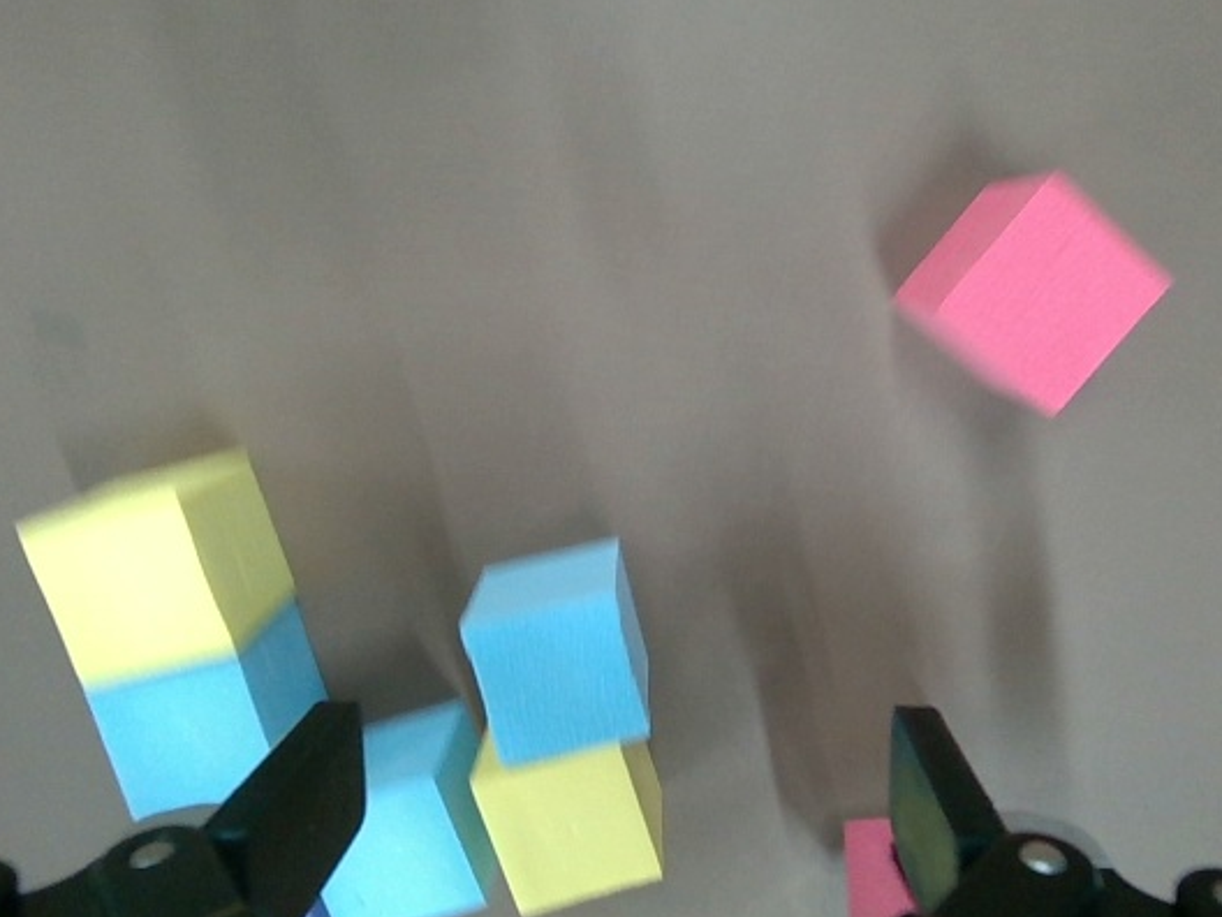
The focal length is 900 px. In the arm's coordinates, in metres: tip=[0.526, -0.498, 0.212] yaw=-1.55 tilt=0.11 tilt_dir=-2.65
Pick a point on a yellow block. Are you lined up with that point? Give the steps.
Yellow block: pixel (158, 568)
Where the gripper would land: (632, 467)
Error right in the picture: about -0.171 m
Error up in the picture: about -0.017 m
Picture right, in the arm's axes = (cos(yaw), sin(yaw)) = (cos(-1.55), sin(-1.55)) = (0.021, -1.000)
Picture up, in the arm's axes = (-sin(yaw), cos(yaw)) = (1.000, 0.021)
Move = error right * picture right + error up * picture up = -0.171 * (0.021, -1.000) + (-0.017) * (1.000, 0.021) = (-0.021, 0.171) m
Goal = tip + move = (0.526, -0.498) + (-0.021, 0.171) = (0.505, -0.327) m
Distance to move = sqrt((-0.021)^2 + 0.171^2) = 0.172 m
Lined up (within 0.02 m)? 0.172 >= 0.02, so no
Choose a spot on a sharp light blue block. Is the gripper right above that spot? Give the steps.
Sharp light blue block: pixel (183, 732)
Where the gripper would land: (632, 467)
Error right in the picture: about -0.172 m
Error up in the picture: about -0.083 m
Picture right, in the arm's axes = (cos(yaw), sin(yaw)) = (cos(-1.55), sin(-1.55)) = (0.021, -1.000)
Picture up, in the arm's axes = (-sin(yaw), cos(yaw)) = (1.000, 0.021)
Move = error right * picture right + error up * picture up = -0.172 * (0.021, -1.000) + (-0.083) * (1.000, 0.021) = (-0.087, 0.170) m
Goal = tip + move = (0.526, -0.498) + (-0.087, 0.170) = (0.439, -0.328) m
Distance to move = sqrt((-0.087)^2 + 0.170^2) = 0.191 m
Lined up (within 0.02 m)? 0.191 >= 0.02, so no
